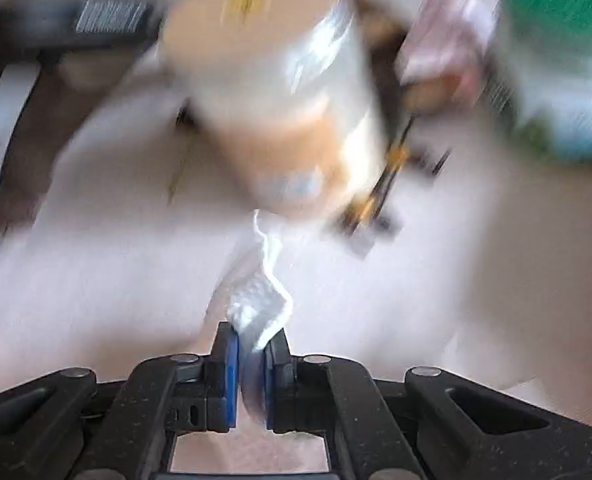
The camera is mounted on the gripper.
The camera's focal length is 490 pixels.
Am I right that the clamped white tissue at [256, 304] is closer to the camera than pixel [79, 319], or not? Yes or no?
yes
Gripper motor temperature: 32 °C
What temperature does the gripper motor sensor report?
32 °C
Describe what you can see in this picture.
A black gripper pinches a thin, crumpled white piece of material above a pale surface, with a blurry tub-like container and other out-of-focus items behind it.
Distance from camera: which is greater, pixel [457, 456] or pixel [501, 259]? Answer in a sentence.
I think pixel [501, 259].
Checking: how far is pixel [333, 163] from my camera right now in millimetres? Answer in a sentence.
I'd estimate 203 millimeters.
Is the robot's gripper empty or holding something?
It is holding something thin and white between its jaws.
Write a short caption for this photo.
A black robot gripper pinching a wispy white piece of material over a light surface.
